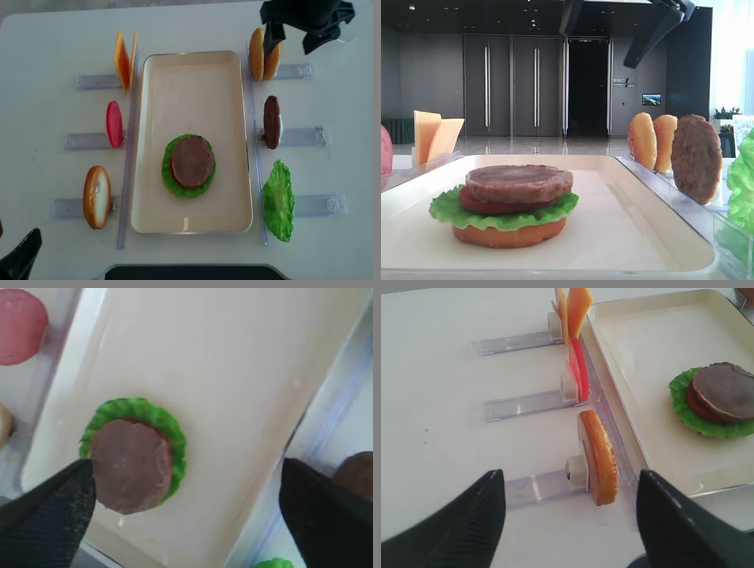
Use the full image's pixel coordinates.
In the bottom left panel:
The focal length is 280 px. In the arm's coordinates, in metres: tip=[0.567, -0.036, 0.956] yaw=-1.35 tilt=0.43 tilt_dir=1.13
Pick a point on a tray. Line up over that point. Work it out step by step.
Tray: at (233, 405)
Going straight down, the gripper lands at: (243, 427)
Error right in the picture ≈ -0.011 m
Error up in the picture ≈ 0.021 m
Picture right, in the arm's axes = (cos(yaw), sin(yaw)) = (cos(-1.35), sin(-1.35)) = (0.219, -0.976)
Picture up, in the arm's axes = (-sin(yaw), cos(yaw)) = (0.976, 0.219)
Move = error right * picture right + error up * picture up = -0.011 * (0.219, -0.976) + 0.021 * (0.976, 0.219) = (0.018, 0.015) m
Target = tip + move = (0.567, -0.036) + (0.018, 0.015) = (0.585, -0.021) m
Distance to move = sqrt(0.018^2 + 0.015^2) = 0.023 m
Lined up to begin with (within 0.02 m)? 0.023 >= 0.02, so no
